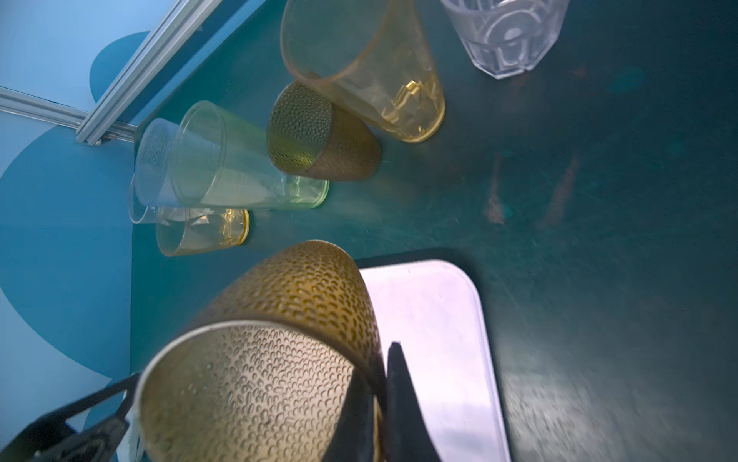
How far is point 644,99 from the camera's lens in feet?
0.585

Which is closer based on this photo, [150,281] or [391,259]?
[391,259]

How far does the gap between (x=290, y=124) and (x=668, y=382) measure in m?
0.318

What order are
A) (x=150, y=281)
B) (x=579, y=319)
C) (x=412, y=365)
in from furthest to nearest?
(x=150, y=281), (x=412, y=365), (x=579, y=319)

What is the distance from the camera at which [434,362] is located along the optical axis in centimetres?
23.4

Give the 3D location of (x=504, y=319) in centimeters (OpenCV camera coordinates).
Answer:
(10.8, 8.1, 21.1)

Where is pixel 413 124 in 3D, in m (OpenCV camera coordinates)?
(0.036, -0.070, 0.222)

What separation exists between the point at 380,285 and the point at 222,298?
20.3 cm

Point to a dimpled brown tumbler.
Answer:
[280,340]

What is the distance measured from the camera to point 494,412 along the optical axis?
20.6cm

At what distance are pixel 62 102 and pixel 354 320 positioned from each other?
0.887m

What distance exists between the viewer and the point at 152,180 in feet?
0.865

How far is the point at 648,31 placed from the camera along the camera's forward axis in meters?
0.181

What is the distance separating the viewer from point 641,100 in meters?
0.179

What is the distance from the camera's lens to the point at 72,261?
0.556m

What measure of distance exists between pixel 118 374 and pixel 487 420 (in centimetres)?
76.9

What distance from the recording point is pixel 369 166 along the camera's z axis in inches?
10.57

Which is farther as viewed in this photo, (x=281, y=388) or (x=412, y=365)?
(x=412, y=365)
